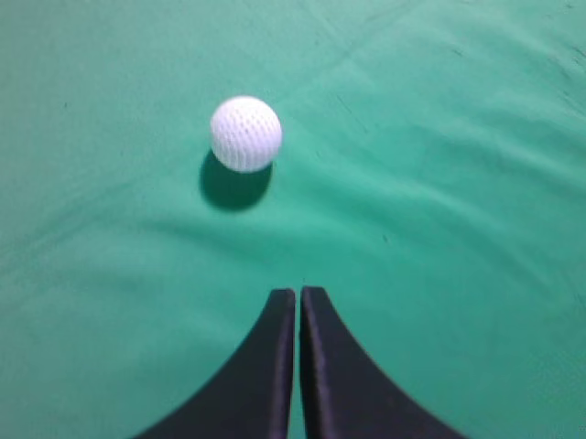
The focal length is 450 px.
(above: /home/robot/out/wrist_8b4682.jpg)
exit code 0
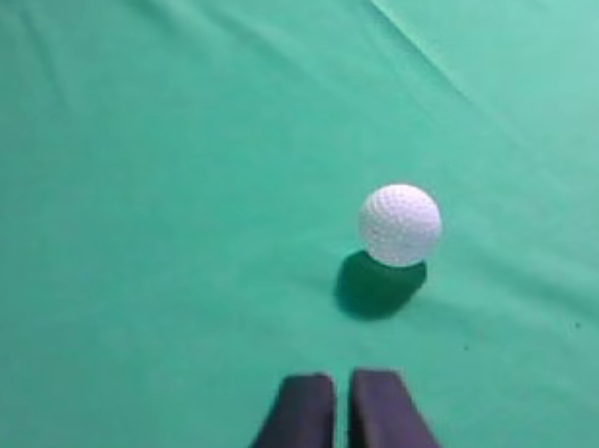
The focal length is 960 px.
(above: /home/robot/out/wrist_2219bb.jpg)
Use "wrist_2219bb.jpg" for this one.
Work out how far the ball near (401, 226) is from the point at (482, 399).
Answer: 0.085 m
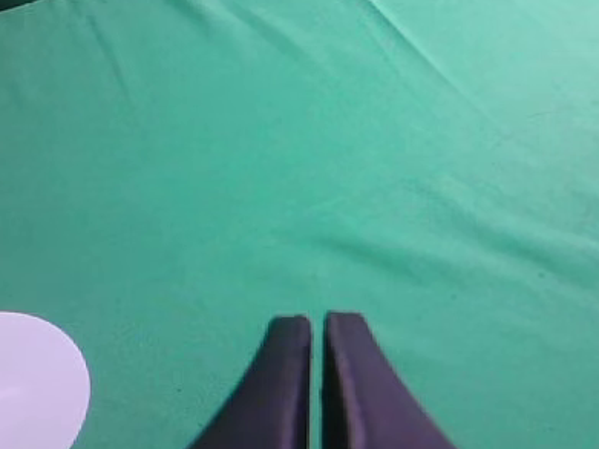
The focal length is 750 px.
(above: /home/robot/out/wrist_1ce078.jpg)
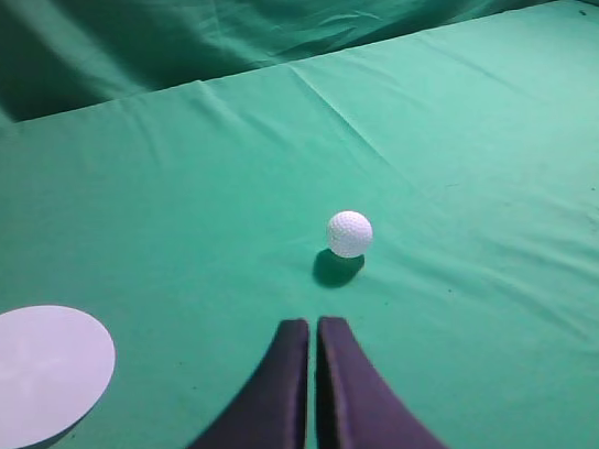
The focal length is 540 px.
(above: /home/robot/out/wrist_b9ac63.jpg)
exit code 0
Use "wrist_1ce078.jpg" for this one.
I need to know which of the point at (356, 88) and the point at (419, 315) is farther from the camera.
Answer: The point at (356, 88)
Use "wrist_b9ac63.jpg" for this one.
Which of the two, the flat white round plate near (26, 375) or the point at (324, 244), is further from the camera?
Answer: The point at (324, 244)
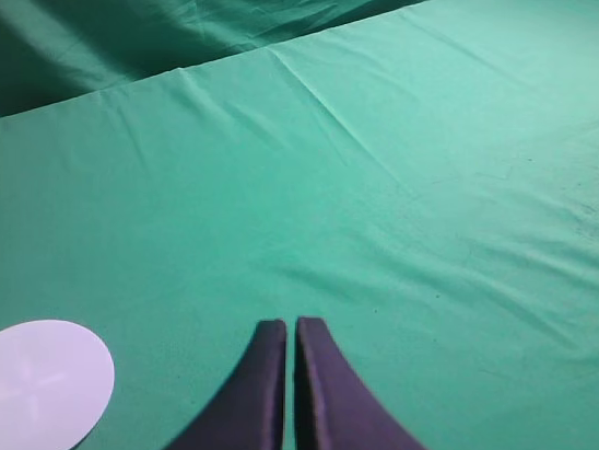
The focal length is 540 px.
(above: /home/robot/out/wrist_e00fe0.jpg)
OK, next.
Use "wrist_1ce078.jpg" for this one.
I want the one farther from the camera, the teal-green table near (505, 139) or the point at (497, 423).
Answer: The teal-green table near (505, 139)
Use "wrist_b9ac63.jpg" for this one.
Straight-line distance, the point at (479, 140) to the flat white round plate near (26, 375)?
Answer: 0.483 m
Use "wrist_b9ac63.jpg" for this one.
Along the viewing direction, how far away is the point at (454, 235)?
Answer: 0.477 m
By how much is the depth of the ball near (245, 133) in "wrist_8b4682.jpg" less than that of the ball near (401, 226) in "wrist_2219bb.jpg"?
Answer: 0.207 m
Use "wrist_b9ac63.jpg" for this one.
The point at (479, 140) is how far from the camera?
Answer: 0.595 m
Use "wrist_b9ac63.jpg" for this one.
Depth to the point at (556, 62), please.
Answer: 0.735 m
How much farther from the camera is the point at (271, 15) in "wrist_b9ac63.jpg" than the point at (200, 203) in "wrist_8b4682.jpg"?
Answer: 0.511 m
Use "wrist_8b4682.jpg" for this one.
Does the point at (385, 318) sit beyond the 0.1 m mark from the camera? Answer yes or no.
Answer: Yes
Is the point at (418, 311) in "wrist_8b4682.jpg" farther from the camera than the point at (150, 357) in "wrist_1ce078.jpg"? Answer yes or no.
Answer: No
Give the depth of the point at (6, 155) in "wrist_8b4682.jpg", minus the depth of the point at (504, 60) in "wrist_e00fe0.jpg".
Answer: -0.439 m
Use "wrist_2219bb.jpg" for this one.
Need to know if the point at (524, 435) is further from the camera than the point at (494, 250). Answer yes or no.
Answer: No
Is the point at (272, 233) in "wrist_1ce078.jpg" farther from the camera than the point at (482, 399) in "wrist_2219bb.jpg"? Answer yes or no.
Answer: Yes
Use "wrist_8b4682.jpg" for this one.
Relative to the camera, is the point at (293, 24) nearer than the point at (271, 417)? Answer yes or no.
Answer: No
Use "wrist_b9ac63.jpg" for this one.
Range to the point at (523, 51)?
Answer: 0.765 m
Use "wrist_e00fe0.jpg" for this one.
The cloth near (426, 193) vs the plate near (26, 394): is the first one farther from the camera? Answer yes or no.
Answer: Yes
